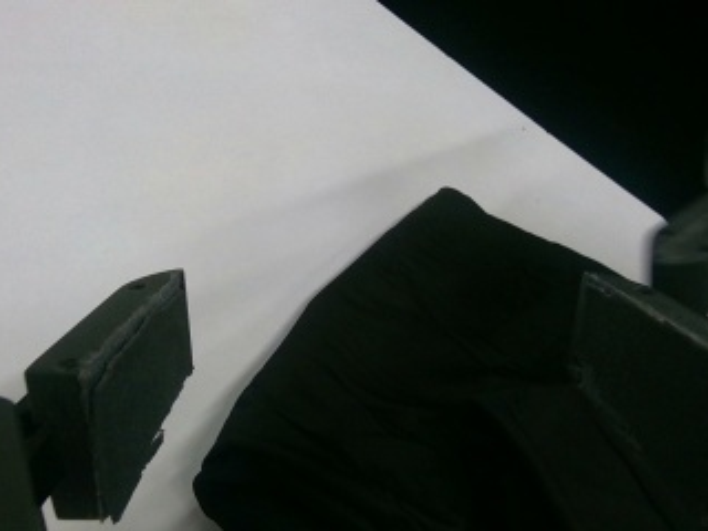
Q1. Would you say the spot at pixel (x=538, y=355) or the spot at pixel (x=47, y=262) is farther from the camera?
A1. the spot at pixel (x=538, y=355)

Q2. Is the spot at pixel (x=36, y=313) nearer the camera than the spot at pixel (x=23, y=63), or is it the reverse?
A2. the spot at pixel (x=36, y=313)

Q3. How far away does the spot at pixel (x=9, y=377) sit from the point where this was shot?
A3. around 137 mm

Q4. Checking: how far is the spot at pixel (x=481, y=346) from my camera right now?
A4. around 215 mm

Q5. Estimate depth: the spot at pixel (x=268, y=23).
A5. around 362 mm

